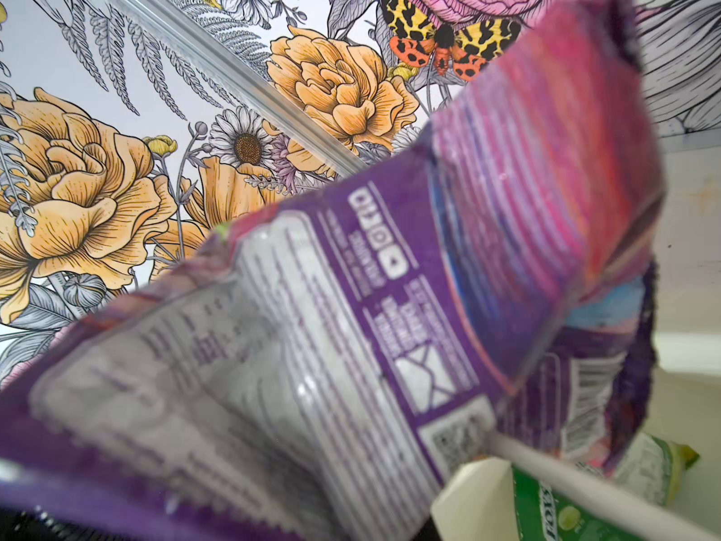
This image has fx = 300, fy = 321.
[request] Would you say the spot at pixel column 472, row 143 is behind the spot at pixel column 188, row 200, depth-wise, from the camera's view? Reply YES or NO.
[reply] NO
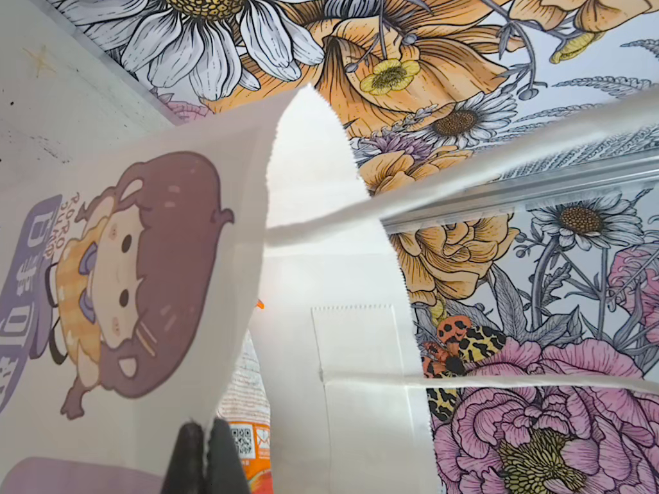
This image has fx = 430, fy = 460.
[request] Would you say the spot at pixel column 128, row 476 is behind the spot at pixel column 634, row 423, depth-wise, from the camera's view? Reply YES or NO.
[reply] NO
